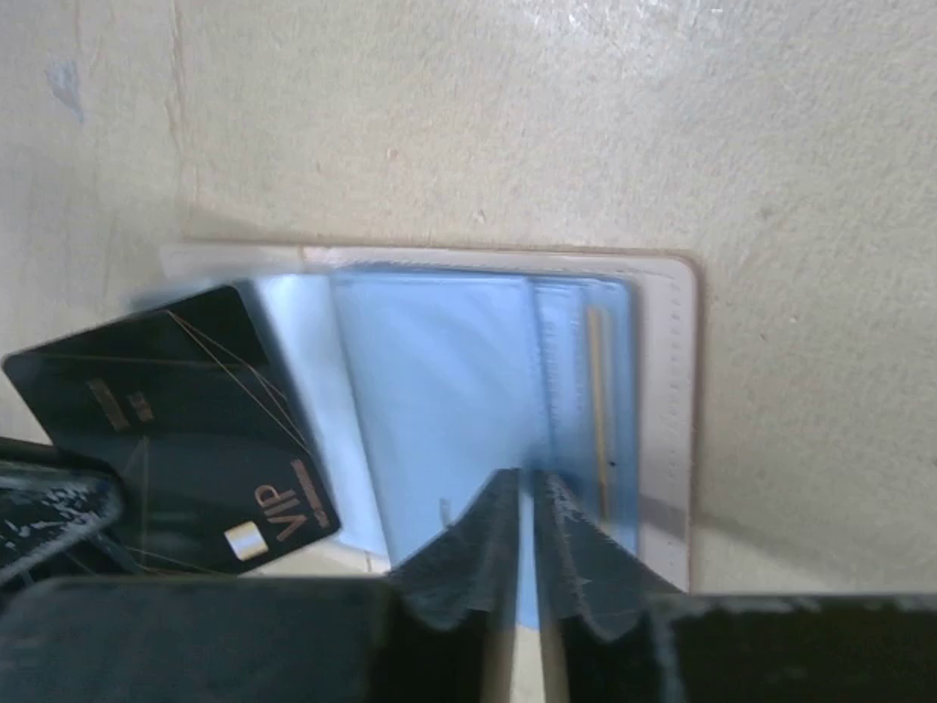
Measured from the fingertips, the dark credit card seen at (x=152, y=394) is 4.1 in away.
